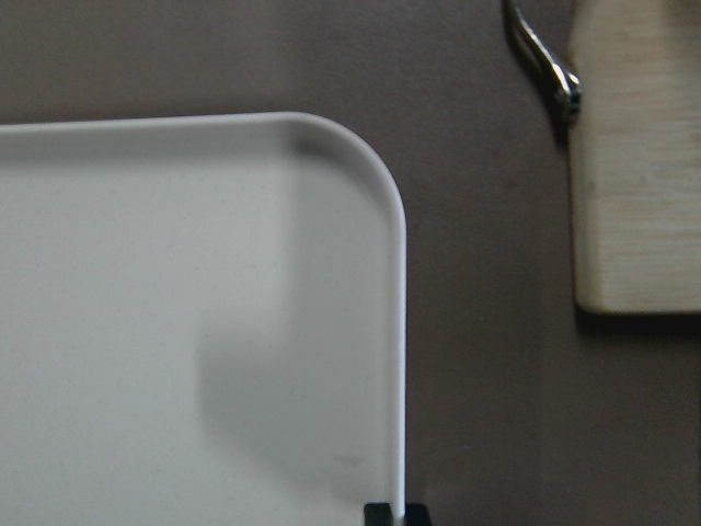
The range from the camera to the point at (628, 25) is 0.144m.
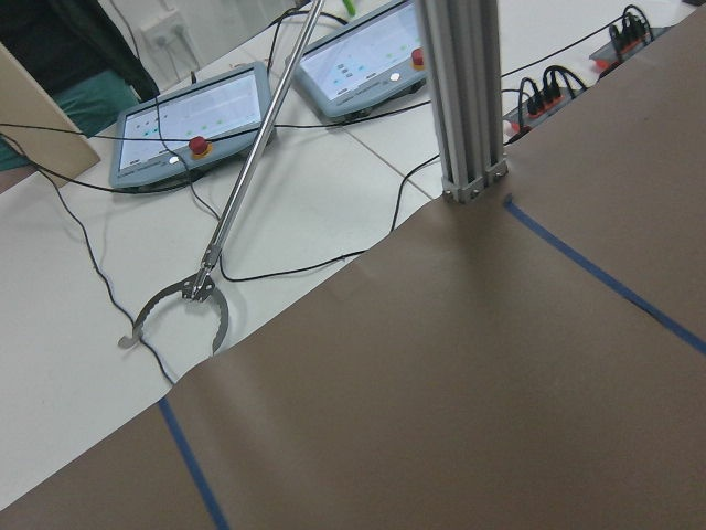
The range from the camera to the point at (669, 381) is 0.399m.
